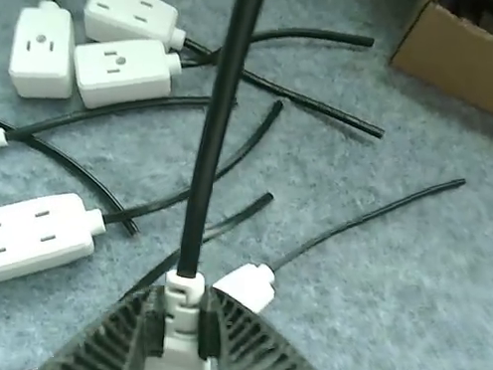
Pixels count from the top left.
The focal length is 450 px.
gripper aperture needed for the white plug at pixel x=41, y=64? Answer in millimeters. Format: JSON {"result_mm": 31}
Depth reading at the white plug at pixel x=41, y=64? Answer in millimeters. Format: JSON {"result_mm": 237}
